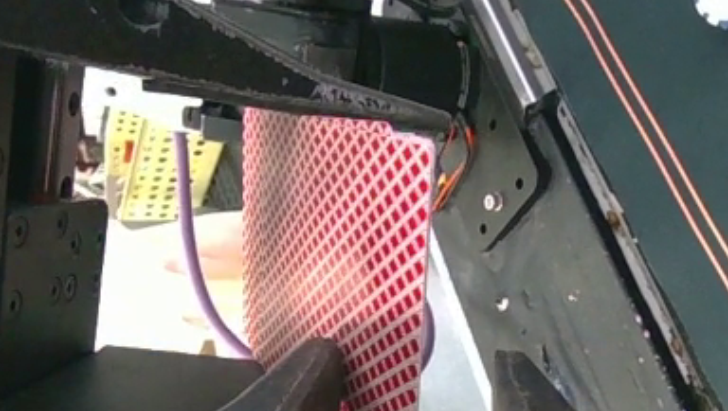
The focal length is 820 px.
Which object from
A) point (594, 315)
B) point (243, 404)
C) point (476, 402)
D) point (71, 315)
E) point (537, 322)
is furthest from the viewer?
point (476, 402)

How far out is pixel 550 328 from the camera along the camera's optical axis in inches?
15.79

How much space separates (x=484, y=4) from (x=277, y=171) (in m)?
0.308

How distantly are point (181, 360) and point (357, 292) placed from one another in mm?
73

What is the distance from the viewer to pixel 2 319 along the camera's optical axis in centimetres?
16.5

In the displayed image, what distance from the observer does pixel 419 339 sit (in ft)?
0.431

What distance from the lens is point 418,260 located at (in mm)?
130

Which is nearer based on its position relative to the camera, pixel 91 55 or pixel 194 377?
pixel 91 55

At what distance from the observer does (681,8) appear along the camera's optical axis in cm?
32.7

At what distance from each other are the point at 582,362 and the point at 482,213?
0.345 ft

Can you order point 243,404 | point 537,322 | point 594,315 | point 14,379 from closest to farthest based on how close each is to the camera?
point 243,404, point 14,379, point 594,315, point 537,322

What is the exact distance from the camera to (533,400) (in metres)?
0.106

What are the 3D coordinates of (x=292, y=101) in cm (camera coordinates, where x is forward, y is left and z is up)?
(16.8, 1.4, 2.1)

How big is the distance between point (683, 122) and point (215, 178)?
1.984 feet

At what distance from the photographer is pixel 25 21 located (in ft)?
0.417

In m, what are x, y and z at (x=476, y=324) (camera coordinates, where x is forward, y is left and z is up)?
(0.458, -0.065, -0.068)

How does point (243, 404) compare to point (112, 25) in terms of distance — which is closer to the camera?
point (243, 404)

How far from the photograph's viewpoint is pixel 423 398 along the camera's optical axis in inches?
20.23

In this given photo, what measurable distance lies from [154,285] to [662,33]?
450 mm

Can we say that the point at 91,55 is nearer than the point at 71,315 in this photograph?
Yes

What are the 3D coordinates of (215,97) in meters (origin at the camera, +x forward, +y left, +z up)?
(0.171, 0.030, 0.022)

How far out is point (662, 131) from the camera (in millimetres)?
336

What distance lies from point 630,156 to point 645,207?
25 mm
